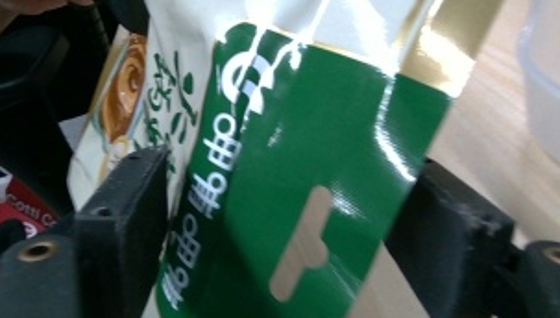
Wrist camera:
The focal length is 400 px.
> Answer this for the image: the surface at [246, 187] closer to the camera than the surface at [457, 263]?
No
> From where this photo was taken, how far away is the bag at [305, 135]? (Unit: centimetres)
9.0
> How far away from the viewer does the surface at [257, 145] sit? (Unit: centimetres)
9.7
> Which is closer: the surface at [17, 226], the surface at [34, 200]?
surface at [17, 226]
> distance from camera to the surface at [437, 276]? (Unit: centimetres)
8.2
> Looking at this photo, what's the depth of the surface at [244, 84]? (Unit: centimetres)
9.8
